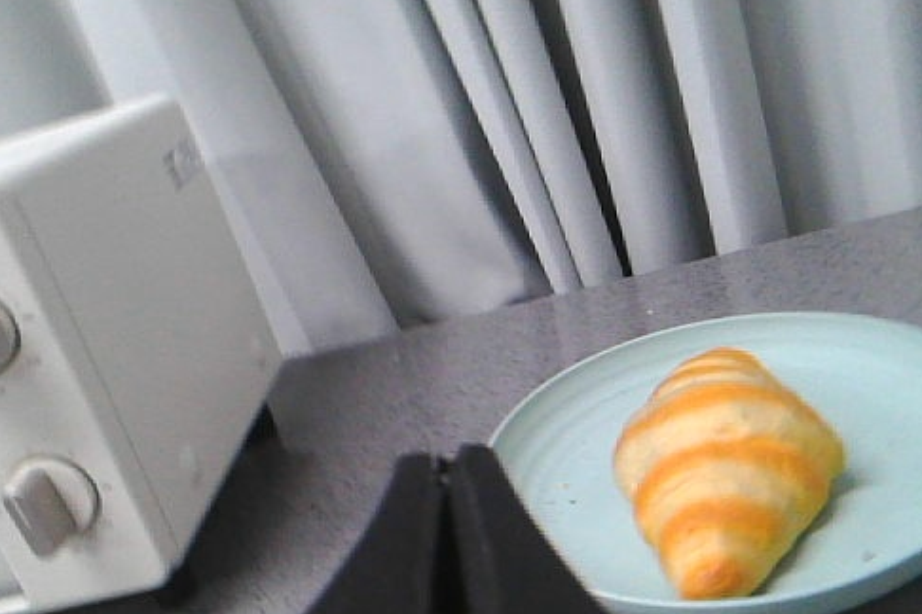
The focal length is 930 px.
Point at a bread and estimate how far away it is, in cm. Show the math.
Location: (727, 465)
Edge pixels: (654, 546), (792, 392)
Size in the image = sqrt((792 - 654)^2 + (546 - 392)^2) = 207 px
Physical size: about 7.6 cm
Depth = focal length * physical size / size in the image = 930 * 7.6 / 207 = 34.1 cm
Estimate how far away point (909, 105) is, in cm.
59.3
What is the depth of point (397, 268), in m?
0.688
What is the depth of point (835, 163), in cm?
63.1
